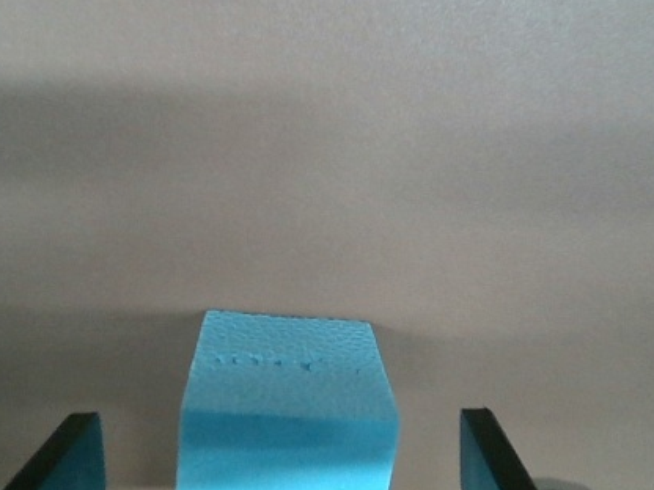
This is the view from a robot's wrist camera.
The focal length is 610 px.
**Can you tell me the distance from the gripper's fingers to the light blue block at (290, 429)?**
0.7 cm

